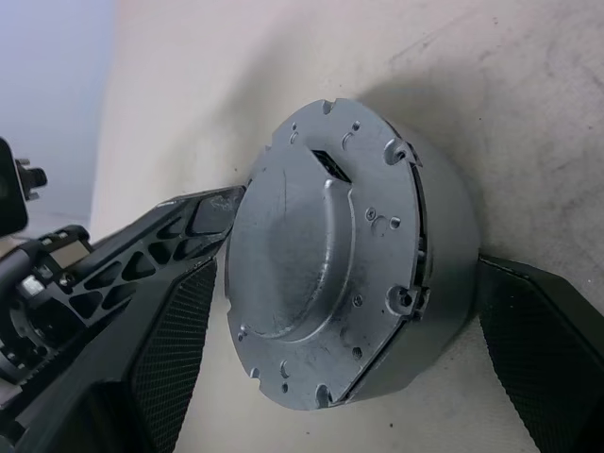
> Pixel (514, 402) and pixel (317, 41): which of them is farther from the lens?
pixel (317, 41)
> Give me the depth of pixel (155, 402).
6.4 cm
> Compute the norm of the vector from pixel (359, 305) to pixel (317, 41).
14.3 cm
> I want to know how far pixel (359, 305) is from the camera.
8.5 cm
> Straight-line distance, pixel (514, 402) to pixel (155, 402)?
7.1 cm
